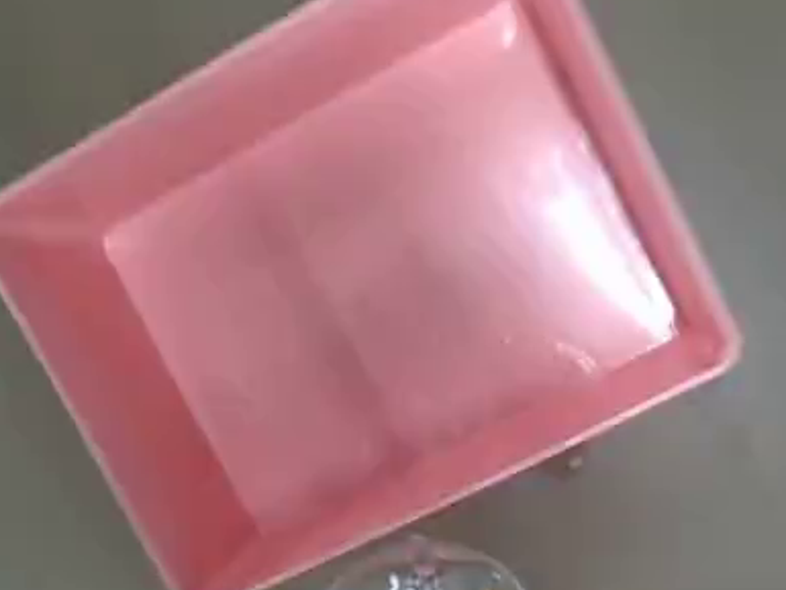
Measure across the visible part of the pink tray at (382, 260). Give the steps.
Actual size ≈ 24.1 cm
Edges: (241, 46), (462, 495)
Apparent size = √((462 - 241)² + (495 - 46)²) = 500 px
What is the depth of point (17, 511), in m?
0.534
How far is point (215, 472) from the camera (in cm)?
50.4
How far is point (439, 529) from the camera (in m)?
0.510
